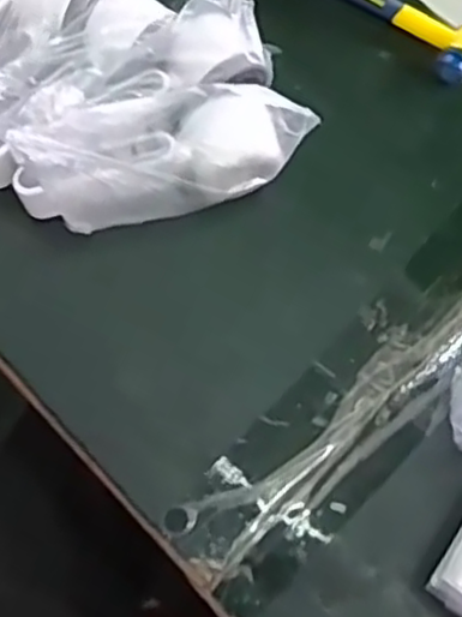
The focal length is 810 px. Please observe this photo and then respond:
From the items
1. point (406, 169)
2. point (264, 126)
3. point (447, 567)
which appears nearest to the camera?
point (447, 567)

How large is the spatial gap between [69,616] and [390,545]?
0.921 ft

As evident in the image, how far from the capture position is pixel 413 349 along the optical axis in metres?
0.509

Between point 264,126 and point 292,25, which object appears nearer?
point 264,126

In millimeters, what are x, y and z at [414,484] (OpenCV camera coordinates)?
(106, 100, 484)

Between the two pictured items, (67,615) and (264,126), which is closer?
(264,126)

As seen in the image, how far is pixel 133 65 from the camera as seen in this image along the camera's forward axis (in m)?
0.523

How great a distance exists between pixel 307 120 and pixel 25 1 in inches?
8.12

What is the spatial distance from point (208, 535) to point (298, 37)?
13.75 inches

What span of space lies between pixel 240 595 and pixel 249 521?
0.039 metres

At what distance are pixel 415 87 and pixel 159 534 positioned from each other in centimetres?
35.0

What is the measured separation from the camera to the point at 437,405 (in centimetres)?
49.4

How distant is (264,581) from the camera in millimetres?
465

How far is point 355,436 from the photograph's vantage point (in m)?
0.492

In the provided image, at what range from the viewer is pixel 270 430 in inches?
19.53

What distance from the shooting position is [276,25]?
1.911 ft

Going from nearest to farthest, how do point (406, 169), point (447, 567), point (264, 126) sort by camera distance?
point (447, 567)
point (264, 126)
point (406, 169)

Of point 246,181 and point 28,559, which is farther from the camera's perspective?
point 28,559

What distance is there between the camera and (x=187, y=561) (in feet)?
1.541

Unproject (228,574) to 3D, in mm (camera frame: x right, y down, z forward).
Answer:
(-1, 145, 467)

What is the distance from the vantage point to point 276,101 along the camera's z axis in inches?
19.95

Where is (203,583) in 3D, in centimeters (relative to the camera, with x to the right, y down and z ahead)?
(-1.5, 15.1, 46.7)

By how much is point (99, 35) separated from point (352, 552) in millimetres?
355
